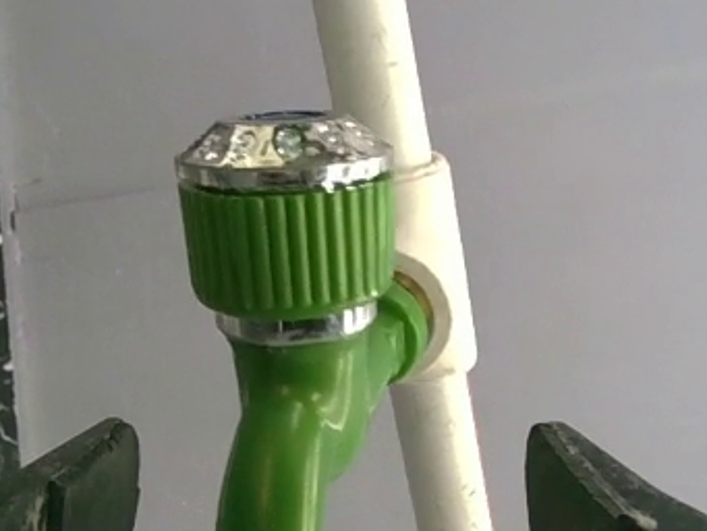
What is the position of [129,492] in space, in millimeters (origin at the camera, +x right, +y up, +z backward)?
(-36, -36, -141)

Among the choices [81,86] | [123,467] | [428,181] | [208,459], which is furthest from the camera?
[81,86]

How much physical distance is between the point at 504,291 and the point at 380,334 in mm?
490

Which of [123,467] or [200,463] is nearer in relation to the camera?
[123,467]

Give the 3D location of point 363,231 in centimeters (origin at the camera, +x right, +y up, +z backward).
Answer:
(0.2, 0.6, -15.6)

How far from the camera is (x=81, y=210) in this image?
0.75m

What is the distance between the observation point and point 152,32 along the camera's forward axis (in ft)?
2.50

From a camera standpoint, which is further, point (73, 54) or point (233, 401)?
point (73, 54)

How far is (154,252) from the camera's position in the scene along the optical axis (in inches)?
29.00

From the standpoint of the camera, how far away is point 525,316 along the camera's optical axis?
26.75 inches

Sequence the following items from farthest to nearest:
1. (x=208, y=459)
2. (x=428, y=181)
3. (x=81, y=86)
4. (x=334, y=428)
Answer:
(x=81, y=86) → (x=208, y=459) → (x=428, y=181) → (x=334, y=428)

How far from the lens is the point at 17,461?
71.3cm

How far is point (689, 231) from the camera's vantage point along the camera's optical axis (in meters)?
0.67

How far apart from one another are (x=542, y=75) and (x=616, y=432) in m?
0.28

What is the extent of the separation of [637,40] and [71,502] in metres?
0.66

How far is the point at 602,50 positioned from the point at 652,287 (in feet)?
0.61

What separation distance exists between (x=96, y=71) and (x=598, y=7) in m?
0.41

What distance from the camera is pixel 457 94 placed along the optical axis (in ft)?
2.33

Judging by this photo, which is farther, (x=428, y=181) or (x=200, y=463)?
(x=200, y=463)

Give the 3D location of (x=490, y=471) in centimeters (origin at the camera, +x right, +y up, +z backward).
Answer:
(10.3, -15.6, -66.9)

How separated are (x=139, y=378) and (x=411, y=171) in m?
0.53

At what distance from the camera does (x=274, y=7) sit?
2.448 feet

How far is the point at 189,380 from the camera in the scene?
2.357 feet
